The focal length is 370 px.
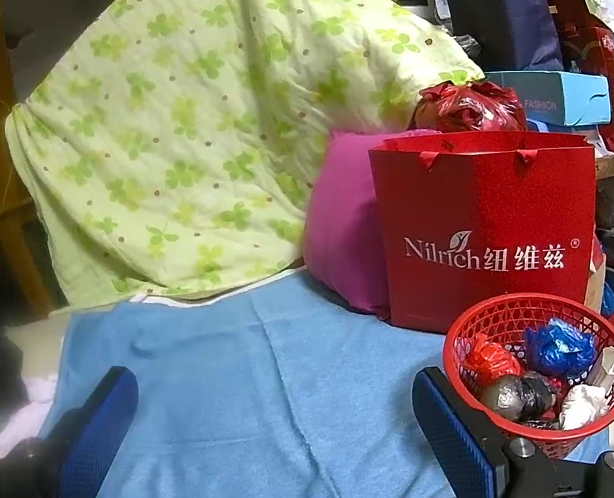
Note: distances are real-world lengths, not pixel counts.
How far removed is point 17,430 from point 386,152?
37.11 inches

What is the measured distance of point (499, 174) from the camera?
0.419 metres

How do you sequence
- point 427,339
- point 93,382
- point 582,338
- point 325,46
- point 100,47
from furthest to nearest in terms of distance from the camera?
1. point 100,47
2. point 325,46
3. point 93,382
4. point 427,339
5. point 582,338

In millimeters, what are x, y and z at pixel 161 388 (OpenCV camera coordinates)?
(-281, 274, 649)

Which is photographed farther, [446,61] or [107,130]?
[107,130]

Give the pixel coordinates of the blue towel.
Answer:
(249, 398)

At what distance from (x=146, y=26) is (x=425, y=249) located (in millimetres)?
1174

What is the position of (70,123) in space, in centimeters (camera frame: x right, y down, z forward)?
(-79.6, -44.9, 103.1)

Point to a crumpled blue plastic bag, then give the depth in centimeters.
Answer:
(560, 347), 37.1 centimeters

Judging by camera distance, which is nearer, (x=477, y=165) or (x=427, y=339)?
(x=477, y=165)

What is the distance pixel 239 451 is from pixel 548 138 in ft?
2.164

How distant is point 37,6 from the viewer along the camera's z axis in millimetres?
2239

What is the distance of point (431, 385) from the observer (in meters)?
0.103

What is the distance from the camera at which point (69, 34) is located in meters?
2.663

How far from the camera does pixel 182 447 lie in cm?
49.3

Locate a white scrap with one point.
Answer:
[584,404]

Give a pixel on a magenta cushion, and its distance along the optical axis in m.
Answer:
(342, 229), 0.746 m

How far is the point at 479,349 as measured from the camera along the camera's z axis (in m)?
0.404

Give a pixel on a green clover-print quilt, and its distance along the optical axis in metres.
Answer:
[213, 109], 1.149 metres

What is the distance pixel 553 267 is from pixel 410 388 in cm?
28.1

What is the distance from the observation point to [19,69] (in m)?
2.571

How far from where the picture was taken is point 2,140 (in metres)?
0.928
